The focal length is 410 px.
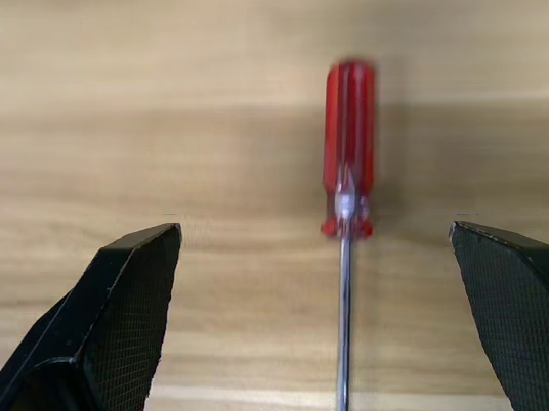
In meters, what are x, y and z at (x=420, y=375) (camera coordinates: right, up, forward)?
(0.061, -0.071, 0.167)

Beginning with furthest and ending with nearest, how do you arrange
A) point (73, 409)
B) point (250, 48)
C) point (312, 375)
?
point (250, 48)
point (312, 375)
point (73, 409)

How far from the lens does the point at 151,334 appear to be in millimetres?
79

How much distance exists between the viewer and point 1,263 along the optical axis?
0.681 feet

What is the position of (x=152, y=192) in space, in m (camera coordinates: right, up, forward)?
(-0.062, 0.006, 0.205)

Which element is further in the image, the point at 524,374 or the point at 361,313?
the point at 361,313

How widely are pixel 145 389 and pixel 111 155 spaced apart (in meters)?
0.16

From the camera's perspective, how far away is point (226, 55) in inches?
8.57

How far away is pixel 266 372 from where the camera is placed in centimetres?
17.7

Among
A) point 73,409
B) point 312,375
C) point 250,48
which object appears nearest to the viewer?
point 73,409

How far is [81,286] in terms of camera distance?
0.219ft

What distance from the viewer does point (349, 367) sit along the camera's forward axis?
0.568 feet

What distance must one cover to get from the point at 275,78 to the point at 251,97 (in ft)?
0.05

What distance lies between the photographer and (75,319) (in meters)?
0.06

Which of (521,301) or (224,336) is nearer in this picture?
(521,301)

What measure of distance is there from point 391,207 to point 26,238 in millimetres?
185

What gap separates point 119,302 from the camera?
0.07 m

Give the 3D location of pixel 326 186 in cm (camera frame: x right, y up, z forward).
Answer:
(2.4, 0.9, 18.5)

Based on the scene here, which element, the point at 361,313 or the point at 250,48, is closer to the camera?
the point at 361,313

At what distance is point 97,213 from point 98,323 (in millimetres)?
159

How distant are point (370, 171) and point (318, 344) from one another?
0.08m

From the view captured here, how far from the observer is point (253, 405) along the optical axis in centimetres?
17.5

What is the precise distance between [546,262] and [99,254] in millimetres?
81
